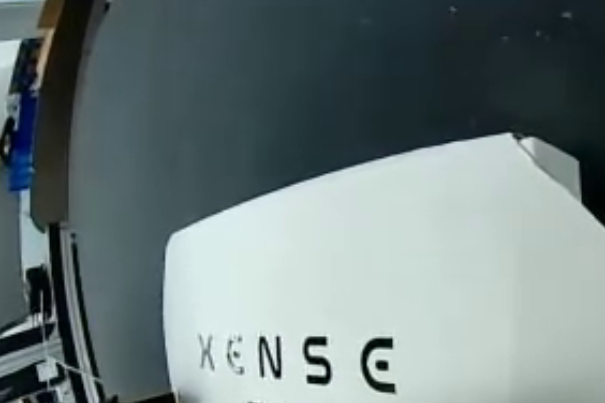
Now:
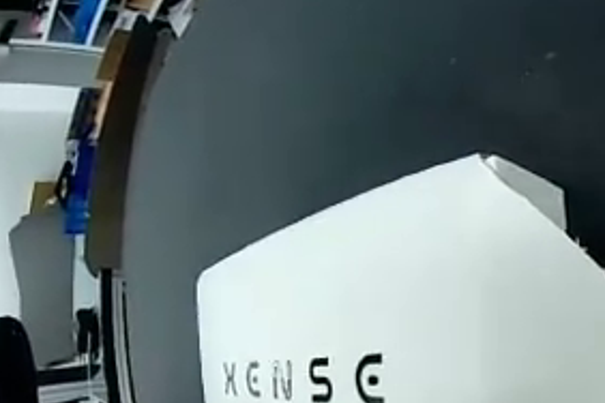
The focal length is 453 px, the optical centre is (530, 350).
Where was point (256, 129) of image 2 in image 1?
[220, 79]
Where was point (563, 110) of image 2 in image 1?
[580, 78]
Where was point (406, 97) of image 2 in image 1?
[399, 49]
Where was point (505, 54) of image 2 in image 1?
[514, 11]
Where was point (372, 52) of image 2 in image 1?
out of view
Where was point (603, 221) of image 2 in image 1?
out of view
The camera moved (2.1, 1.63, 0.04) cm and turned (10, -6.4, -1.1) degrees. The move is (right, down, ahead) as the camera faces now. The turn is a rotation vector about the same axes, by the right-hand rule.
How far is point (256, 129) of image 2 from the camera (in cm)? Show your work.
Match in image 1: (220, 79)
Lens distortion: too large to triangulate
Depth by eye ≈ 24.0 cm
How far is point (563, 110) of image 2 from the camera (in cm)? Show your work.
Match in image 1: (580, 78)
Lens distortion: too large to triangulate
Depth by eye ≈ 13.4 cm
